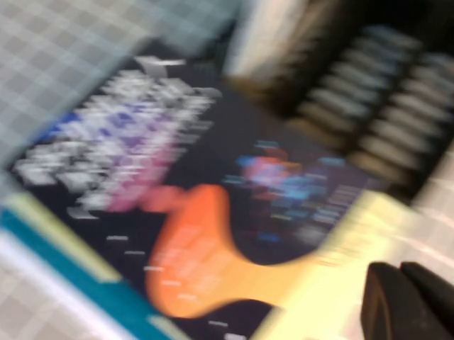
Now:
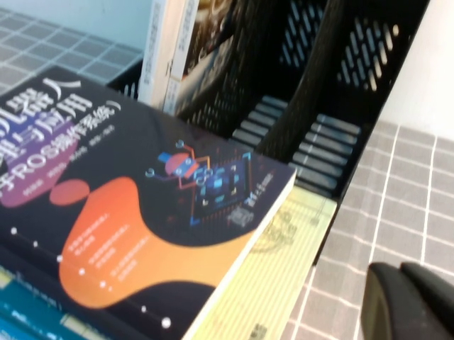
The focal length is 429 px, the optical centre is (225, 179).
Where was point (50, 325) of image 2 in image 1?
[149, 320]
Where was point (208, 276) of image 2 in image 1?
[279, 297]
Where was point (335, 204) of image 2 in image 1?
[411, 214]
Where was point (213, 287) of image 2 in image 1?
[282, 309]
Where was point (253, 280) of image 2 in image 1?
[320, 294]
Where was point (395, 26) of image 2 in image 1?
out of view
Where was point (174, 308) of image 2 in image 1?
[249, 325]
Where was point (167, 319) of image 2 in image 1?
[242, 335]
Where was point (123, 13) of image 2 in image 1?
out of view
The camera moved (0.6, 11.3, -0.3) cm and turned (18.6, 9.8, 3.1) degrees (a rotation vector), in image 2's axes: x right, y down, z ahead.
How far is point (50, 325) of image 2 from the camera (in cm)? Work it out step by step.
Same point in image 1: (149, 320)
Lens distortion: small
With the camera's turn undone = (149, 320) rotated by (-18.6, -9.8, -3.1) degrees = (61, 521)
Shift in y = 521 - 325 = 196 px
Pixels from centre = 521 - 179 = 342 px
Depth = (focal length · move down - pixels from centre · move ahead) / shift = (429 · 11.3 - 342 · (-0.3)) / 196 = (4847.7 - (-102.6)) / 196 = 4950.3 / 196 = 25.3 cm
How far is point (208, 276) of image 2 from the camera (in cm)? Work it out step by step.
Same point in image 1: (279, 297)
Lens distortion: small
With the camera's turn undone = (279, 297) rotated by (-18.6, -9.8, -3.1) degrees = (219, 465)
Shift in y = 465 - 276 = 189 px
Pixels from centre = 465 - 179 = 286 px
Depth = (focal length · move down - pixels from centre · move ahead) / shift = (429 · 11.3 - 286 · (-0.3)) / 189 = (4847.7 - (-85.8)) / 189 = 4933.5 / 189 = 26.1 cm
